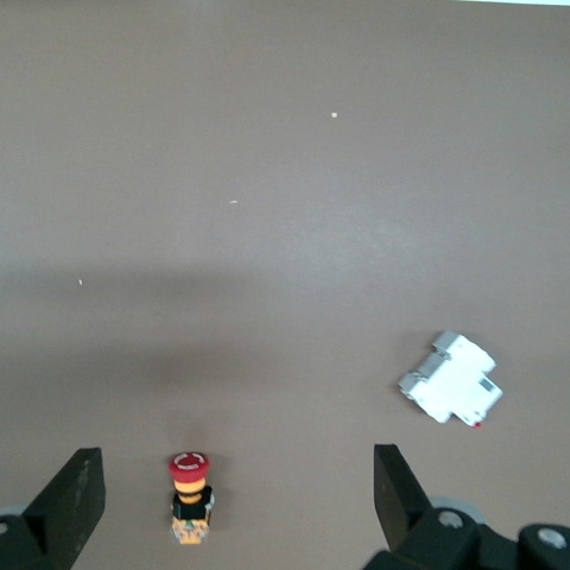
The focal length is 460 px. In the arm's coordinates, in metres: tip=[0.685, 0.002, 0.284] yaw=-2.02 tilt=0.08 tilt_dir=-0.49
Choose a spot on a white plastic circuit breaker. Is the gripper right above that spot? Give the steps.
White plastic circuit breaker: at (449, 385)
Spot straight below the gripper: (254, 337)
Error right in the picture ≈ 0.178 m
Error up in the picture ≈ -0.043 m
Picture right, in the arm's axes = (cos(yaw), sin(yaw)) = (cos(-2.02), sin(-2.02)) = (-0.434, -0.901)
Picture up, in the arm's axes = (-sin(yaw), cos(yaw)) = (0.901, -0.434)
Move = error right · picture right + error up · picture up = 0.178 · (-0.434, -0.901) + (-0.043) · (0.901, -0.434) = (-0.116, -0.142) m
Target = tip + move = (0.685, 0.002) + (-0.116, -0.142) = (0.569, -0.140) m
Length of the move = √((-0.116)² + (-0.142)²) = 0.183 m
Lined up (within 0.02 m)? 0.183 ≥ 0.02, so no
